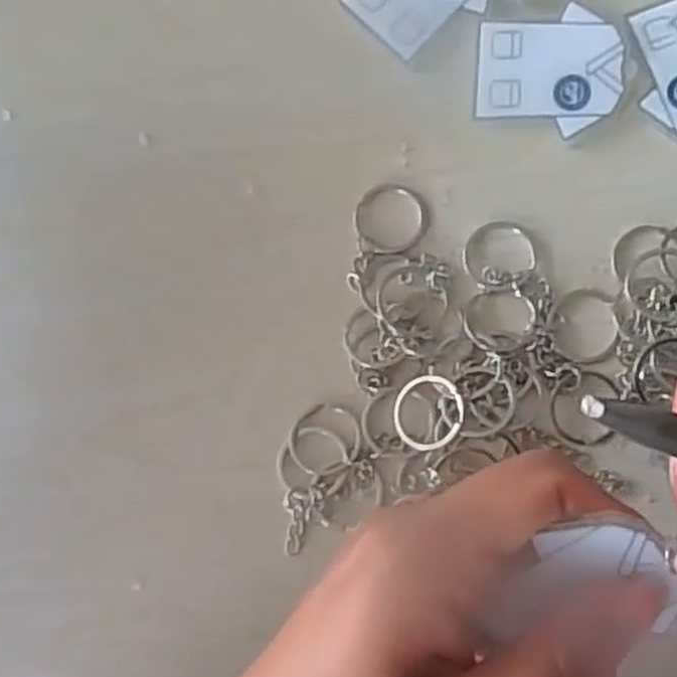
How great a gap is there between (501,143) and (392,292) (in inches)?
2.53

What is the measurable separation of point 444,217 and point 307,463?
0.317ft

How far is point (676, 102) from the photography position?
0.267m

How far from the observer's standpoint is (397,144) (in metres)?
0.286

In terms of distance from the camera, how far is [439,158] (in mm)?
282

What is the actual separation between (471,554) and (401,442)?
0.331 ft

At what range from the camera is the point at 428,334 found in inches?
10.62

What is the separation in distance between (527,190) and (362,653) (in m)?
0.172

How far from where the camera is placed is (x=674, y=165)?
0.868ft

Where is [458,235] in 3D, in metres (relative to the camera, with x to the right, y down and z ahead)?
(0.042, -0.035, 0.276)

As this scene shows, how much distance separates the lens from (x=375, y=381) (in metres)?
0.270

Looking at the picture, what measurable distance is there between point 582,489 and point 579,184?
0.436ft

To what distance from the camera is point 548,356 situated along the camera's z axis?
261 millimetres

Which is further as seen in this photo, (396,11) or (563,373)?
(396,11)

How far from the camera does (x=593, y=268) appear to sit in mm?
264

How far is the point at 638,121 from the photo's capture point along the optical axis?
0.882 ft

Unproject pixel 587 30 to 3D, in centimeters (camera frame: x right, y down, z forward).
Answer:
(8.6, -10.5, 27.6)

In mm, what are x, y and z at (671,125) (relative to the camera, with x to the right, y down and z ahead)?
(113, -72, 266)
